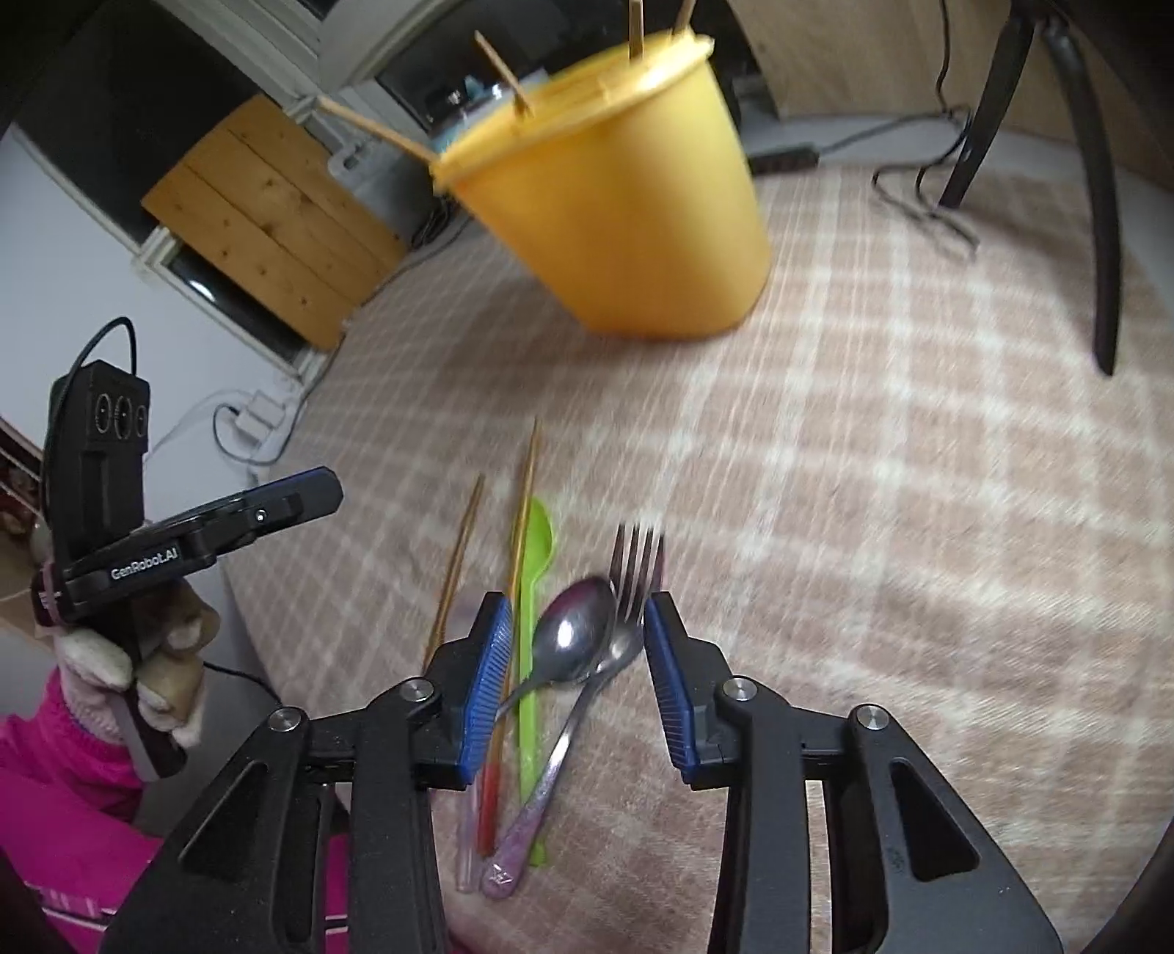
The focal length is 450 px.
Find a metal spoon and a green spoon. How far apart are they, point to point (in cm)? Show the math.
Metal spoon: pixel (572, 630), depth ~ 16.4 cm
Green spoon: pixel (540, 534), depth ~ 21.2 cm
Offset across the image ~ 3.5 cm
Depth offset = 21.2 - 16.4 = 4.8 cm
Distance = sqrt(offset across the image**2 + depth offset**2) = sqrt(3.5**2 + 4.8**2) = 5.9 cm
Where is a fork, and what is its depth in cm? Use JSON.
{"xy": [503, 869], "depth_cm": 14.1}
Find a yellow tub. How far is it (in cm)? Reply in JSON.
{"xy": [621, 190], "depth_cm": 14.6}
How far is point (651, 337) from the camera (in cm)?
24.3
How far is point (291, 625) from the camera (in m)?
0.32
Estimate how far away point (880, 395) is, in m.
0.16
